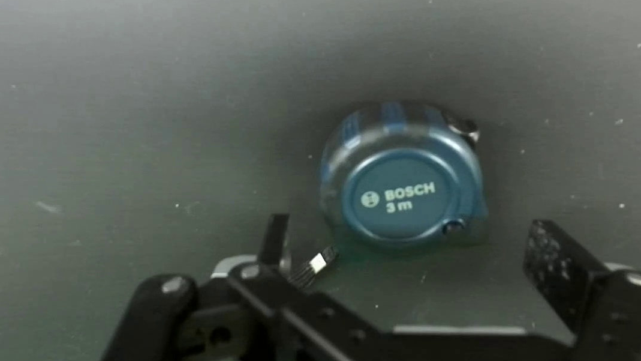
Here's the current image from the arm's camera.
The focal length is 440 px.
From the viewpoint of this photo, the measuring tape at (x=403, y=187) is 6.1 inches away.
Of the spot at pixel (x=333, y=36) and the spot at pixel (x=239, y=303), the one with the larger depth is the spot at pixel (x=333, y=36).
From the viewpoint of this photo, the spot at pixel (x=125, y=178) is 8.0 inches away.
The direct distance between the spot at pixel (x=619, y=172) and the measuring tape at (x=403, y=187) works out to 4.0 inches.
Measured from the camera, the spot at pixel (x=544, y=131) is 7.1 inches away.
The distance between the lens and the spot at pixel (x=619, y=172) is 7.3 inches.
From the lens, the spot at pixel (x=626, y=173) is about 7.3 inches away.
